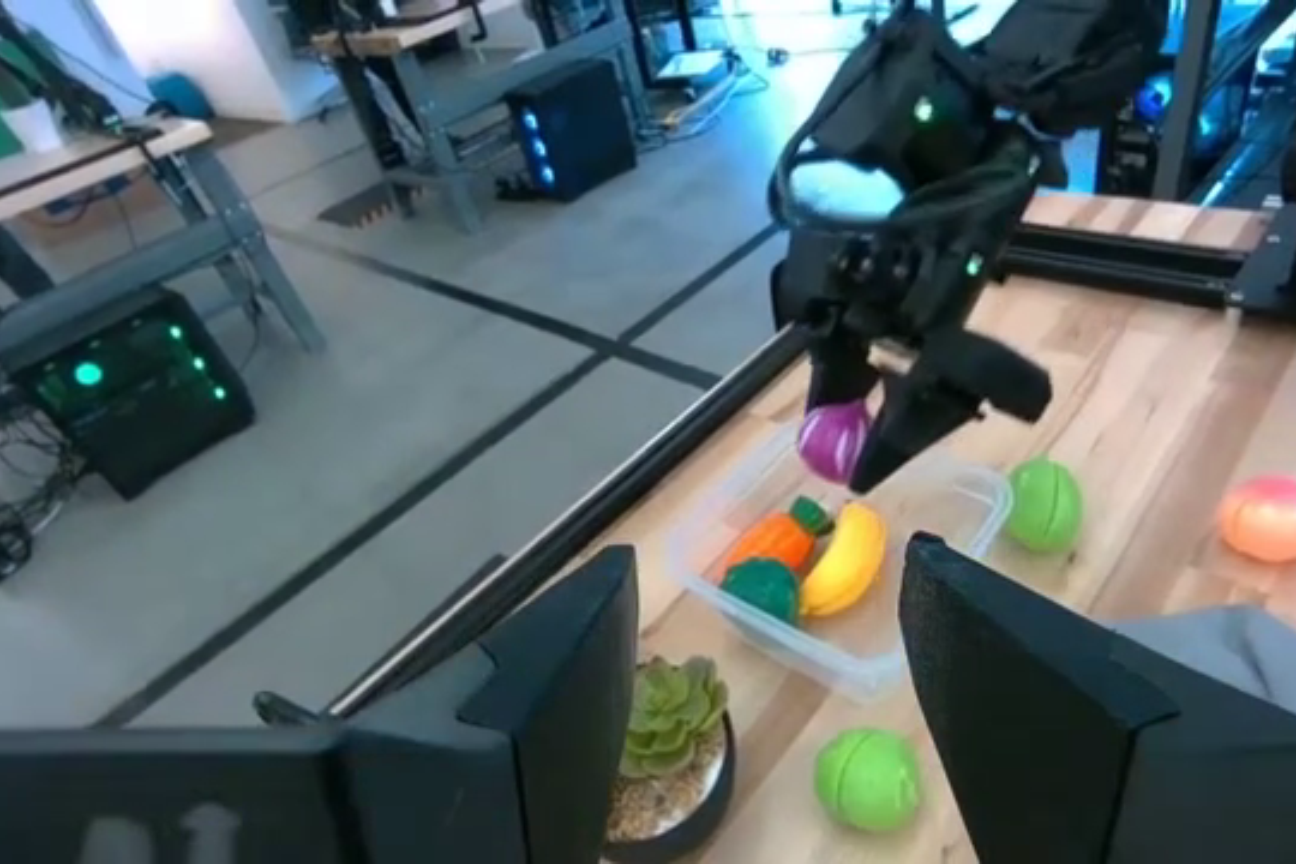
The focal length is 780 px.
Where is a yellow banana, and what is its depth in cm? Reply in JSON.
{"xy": [848, 558], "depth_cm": 49.8}
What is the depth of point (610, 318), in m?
2.623
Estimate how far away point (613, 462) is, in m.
2.031
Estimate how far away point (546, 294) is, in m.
2.876
